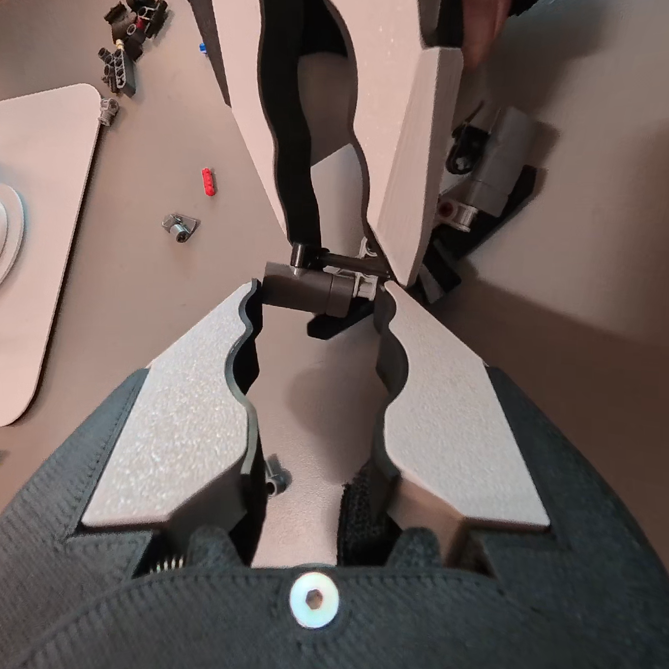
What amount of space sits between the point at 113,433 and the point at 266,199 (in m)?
0.147

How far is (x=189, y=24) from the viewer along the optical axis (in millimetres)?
233

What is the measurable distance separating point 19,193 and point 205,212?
0.158m

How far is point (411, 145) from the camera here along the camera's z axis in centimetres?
9.8

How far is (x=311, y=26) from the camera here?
0.124 meters

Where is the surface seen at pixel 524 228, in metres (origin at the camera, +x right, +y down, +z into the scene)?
(0.071, -0.040, 0.152)

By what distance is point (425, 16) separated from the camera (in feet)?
0.269

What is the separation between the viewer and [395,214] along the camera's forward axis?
0.111 meters

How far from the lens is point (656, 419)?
0.130 m

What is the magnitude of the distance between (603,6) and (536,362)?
14.1 centimetres

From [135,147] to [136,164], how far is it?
12mm

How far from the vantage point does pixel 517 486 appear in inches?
2.71

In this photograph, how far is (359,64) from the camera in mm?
95

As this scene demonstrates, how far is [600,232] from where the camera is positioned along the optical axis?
144 mm

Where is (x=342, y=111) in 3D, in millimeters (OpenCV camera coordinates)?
(2, -83, 146)

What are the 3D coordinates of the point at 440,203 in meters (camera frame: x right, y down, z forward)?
(0.038, -0.049, 0.146)

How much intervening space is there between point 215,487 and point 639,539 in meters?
0.066

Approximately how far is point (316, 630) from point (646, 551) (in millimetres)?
49
